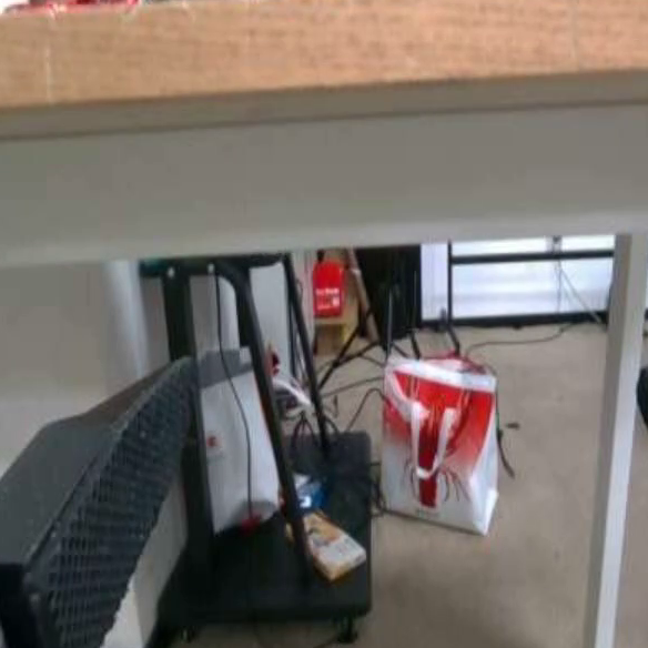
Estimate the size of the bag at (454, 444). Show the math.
True span: about 28.9 cm
Endpoints: (383, 442), (496, 446)
Apparent span = sqrt((496 - 383)^2 + (446 - 442)^2) = 113 px
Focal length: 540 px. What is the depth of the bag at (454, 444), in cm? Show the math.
Distance from the camera = focal length * true span / apparent span = 540 * 28.9 / 113 = 138.1 cm
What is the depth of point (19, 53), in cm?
15.8
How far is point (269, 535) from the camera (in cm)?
124.0
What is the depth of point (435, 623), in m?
1.112
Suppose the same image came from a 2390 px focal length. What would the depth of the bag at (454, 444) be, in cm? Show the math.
Distance from the camera = focal length * true span / apparent span = 2390 * 28.9 / 113 = 611.2 cm
